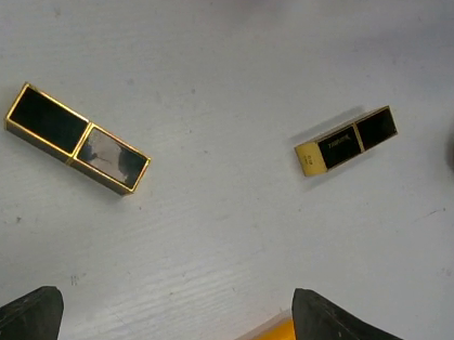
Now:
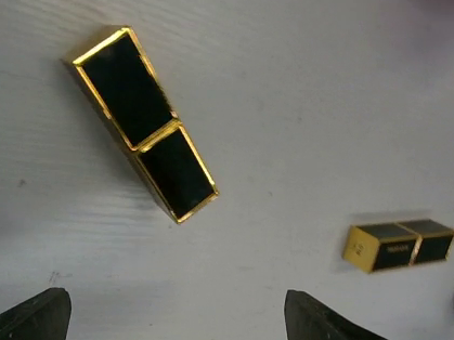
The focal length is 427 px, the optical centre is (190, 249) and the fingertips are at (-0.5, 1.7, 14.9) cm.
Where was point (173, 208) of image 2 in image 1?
[123, 183]
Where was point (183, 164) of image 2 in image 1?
[112, 149]
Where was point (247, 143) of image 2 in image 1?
[163, 123]
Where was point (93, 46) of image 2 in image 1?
[12, 104]
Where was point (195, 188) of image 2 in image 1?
[131, 163]
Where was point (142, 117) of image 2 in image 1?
[64, 129]
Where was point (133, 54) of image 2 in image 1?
[35, 94]
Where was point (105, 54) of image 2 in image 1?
[21, 104]
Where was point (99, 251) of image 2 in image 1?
[96, 247]
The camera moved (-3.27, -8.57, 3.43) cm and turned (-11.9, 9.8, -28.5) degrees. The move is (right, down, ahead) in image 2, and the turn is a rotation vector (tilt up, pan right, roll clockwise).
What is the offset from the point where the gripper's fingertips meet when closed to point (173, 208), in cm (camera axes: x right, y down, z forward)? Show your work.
Same point in image 1: (123, 183)
Lens distortion: small
Corrected for the turn = (123, 183) rotated by (11.9, -9.8, 28.5) degrees = (109, 41)
Shift in y = 41 − 208 = -167 px
Pixels from centre = 41 − 249 = -208 px
Depth = (focal length × move down − pixels from centre × move ahead) / shift = (427 × (-8.57) − (-208) × 3.43) / (-167) = (-3659.39 − (-713.44)) / (-167) = -2945.95 / (-167) = 17.6 cm
Right of the camera = (x − centre x) × depth / focal length = (173 − 190) × 17.6 / 427 = -0.7 cm
Down from the camera = (y − centre y) × depth / focal length = (208 − 249) × 17.6 / 427 = -1.7 cm
From the fingertips = (right, down, depth) − fingertips = (-0.7, -1.7, 17.6) − (-0.5, 1.7, 14.9) = (-0.2, -3.4, 2.7) cm
If I closed now, would that point be between the fingertips? no
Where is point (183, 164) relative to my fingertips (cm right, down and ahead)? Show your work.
Same point in image 1: (112, 149)
Lens distortion: small
Corrected for the turn = (112, 149) rotated by (11.9, -9.8, 28.5) degrees = (115, -2)
Shift in y = -2 − 164 = -166 px
Pixels from centre = -2 − 249 = -251 px
Depth = (focal length × move down − pixels from centre × move ahead) / shift = (427 × (-8.57) − (-251) × 3.43) / (-166) = (-3659.39 − (-860.93)) / (-166) = -2798.46 / (-166) = 16.9 cm
Right of the camera = (x − centre x) × depth / focal length = (183 − 190) × 16.9 / 427 = -0.3 cm
Down from the camera = (y − centre y) × depth / focal length = (164 − 249) × 16.9 / 427 = -3.4 cm
From the fingertips = (right, down, depth) − fingertips = (-0.3, -3.4, 16.9) − (-0.5, 1.7, 14.9) = (0.2, -5.1, 2.0) cm
If I closed now, would that point be between the fingertips? no
